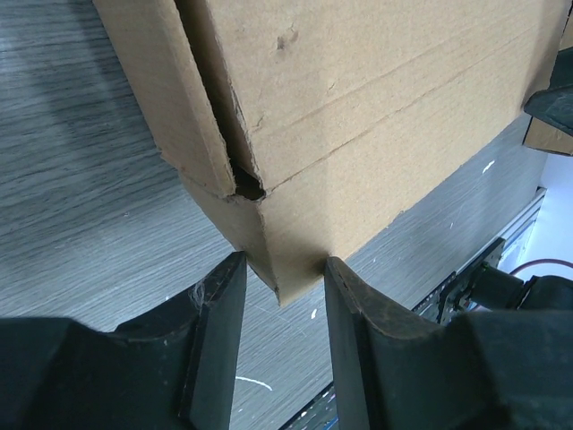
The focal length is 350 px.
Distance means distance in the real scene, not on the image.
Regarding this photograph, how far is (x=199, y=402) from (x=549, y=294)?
540mm

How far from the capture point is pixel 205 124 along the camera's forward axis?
0.317 ft

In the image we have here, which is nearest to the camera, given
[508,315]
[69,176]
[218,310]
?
[508,315]

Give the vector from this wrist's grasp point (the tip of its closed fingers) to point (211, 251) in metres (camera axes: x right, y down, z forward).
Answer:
(-0.039, 0.002, 0.044)

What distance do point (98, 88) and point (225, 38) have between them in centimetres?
7.6

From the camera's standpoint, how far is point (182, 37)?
83 mm

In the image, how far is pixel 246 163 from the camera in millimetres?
104

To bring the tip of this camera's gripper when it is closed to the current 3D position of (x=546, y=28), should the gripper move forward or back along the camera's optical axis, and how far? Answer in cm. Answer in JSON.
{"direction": "forward", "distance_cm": 6.0}

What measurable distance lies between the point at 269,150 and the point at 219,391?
67mm

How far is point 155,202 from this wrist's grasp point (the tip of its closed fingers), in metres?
0.064

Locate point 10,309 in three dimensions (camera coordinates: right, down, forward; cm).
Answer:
(-10.9, 3.7, 13.7)

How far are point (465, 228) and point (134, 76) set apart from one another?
0.450m

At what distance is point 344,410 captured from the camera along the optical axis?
94 mm

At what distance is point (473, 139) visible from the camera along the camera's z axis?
7.69 inches

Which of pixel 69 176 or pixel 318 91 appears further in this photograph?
pixel 69 176

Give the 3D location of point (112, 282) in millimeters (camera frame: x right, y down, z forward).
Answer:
(-81, 30, 161)

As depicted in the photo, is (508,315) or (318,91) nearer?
(508,315)

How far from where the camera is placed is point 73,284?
150 millimetres

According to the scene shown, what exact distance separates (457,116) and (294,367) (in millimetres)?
232

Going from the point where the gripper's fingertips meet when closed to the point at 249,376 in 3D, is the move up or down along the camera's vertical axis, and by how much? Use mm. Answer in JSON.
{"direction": "down", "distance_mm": 102}

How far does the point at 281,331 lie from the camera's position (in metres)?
0.267

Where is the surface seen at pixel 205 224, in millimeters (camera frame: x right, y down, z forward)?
(-43, 4, 185)

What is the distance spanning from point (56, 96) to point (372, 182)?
121 mm

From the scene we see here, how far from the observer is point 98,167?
14.0 cm

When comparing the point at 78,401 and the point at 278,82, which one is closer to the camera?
the point at 78,401

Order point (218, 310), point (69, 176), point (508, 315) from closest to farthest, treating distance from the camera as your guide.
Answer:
point (508, 315) → point (218, 310) → point (69, 176)

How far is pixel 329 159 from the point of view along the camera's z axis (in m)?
0.120
